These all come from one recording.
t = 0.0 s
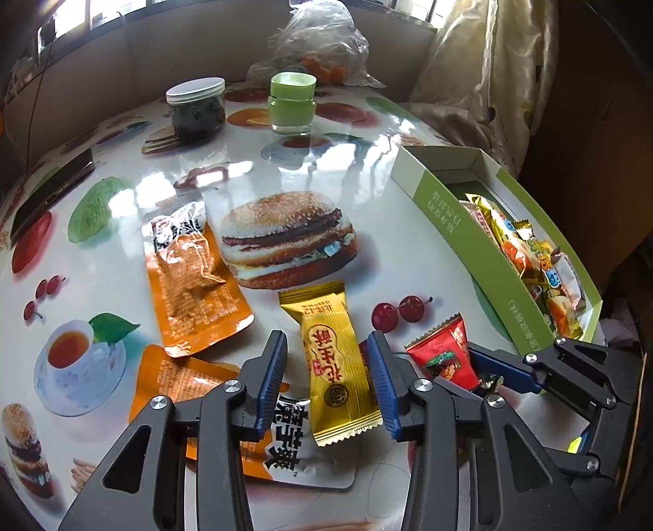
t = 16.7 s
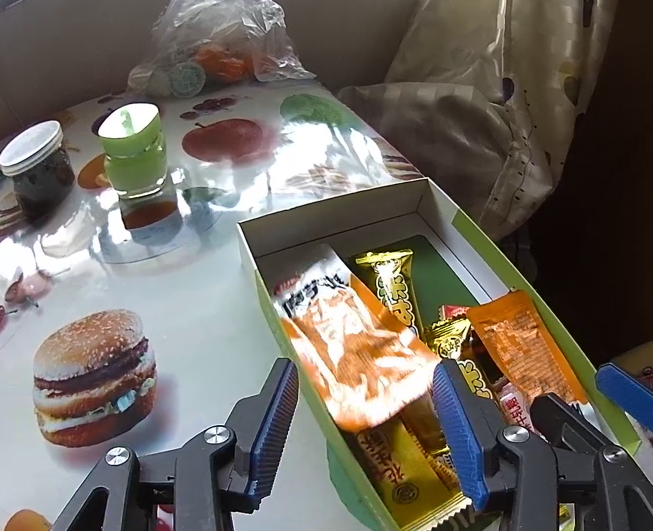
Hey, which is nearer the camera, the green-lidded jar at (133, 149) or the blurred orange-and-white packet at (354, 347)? The blurred orange-and-white packet.
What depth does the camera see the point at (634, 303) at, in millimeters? 601 millimeters.
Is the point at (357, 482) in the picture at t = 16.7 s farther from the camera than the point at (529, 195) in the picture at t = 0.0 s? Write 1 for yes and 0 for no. 0
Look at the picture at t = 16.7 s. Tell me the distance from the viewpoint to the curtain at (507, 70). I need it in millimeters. 424 millimeters.
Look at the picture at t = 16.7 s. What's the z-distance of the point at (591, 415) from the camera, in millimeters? 141 millimeters.
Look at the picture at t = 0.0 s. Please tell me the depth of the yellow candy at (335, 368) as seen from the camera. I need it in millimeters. 102 millimeters.
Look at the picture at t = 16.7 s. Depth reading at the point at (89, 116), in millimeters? 347 millimeters.
